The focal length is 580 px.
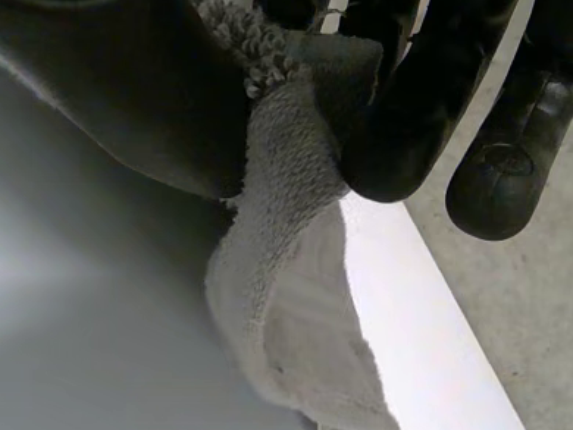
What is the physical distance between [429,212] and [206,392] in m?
0.416

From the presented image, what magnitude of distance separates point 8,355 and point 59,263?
0.180ft

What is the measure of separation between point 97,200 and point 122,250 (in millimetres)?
30

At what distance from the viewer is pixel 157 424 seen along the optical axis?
0.857ft

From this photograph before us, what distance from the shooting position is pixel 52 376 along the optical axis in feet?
0.777

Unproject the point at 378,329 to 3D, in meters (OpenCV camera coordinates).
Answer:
(0.076, 0.095, 0.471)

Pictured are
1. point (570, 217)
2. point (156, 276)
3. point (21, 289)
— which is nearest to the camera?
point (21, 289)

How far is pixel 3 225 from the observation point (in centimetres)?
26.0

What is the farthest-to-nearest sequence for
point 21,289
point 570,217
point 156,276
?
point 570,217 → point 156,276 → point 21,289

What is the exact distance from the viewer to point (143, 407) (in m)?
0.261

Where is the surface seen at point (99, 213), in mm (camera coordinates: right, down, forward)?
(-97, -1, 305)

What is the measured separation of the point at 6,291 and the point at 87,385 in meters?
0.052

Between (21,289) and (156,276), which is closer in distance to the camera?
(21,289)

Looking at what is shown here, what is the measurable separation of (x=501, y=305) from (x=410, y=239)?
4.72 inches

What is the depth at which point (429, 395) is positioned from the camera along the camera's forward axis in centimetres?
46.9

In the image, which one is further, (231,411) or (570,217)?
(570,217)

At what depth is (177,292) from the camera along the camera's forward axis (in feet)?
1.046

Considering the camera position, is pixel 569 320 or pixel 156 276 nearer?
pixel 156 276

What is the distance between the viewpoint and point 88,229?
0.295 metres

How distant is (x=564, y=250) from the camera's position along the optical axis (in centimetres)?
57.1

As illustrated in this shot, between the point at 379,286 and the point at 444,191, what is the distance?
171mm

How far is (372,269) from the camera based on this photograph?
52.8 cm

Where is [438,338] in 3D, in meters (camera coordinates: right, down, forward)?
(0.147, 0.119, 0.549)
